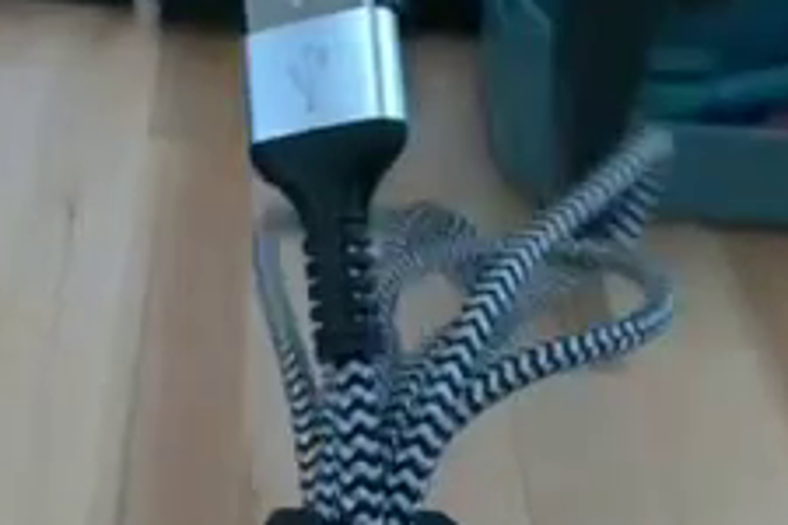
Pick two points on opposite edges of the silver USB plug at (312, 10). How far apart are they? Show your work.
Physical size ≈ 1.4 cm
Edges: (247, 18), (386, 2)
Size in pixels = √((386 - 247)² + (18 - 2)²) = 140 px
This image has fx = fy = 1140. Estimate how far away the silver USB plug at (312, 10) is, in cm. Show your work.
Depth = focal length × physical size / size in pixels = 1140 × 1.4 / 140 = 11.4 cm
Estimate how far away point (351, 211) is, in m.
0.112
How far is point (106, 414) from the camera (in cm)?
36.0
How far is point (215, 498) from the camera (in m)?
0.340
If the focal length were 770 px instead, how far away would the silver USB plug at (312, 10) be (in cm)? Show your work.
Depth = focal length × physical size / size in pixels = 770 × 1.4 / 140 = 7.7 cm
